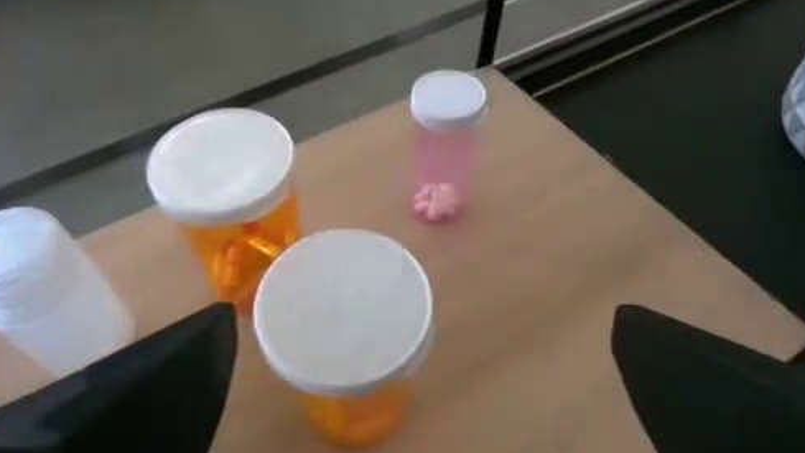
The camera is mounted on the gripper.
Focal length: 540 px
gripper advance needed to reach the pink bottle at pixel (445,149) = 3.9 inches
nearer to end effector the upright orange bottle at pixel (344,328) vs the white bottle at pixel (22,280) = the upright orange bottle
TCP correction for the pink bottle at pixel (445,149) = 0.5 inches to the right / 0.7 inches up
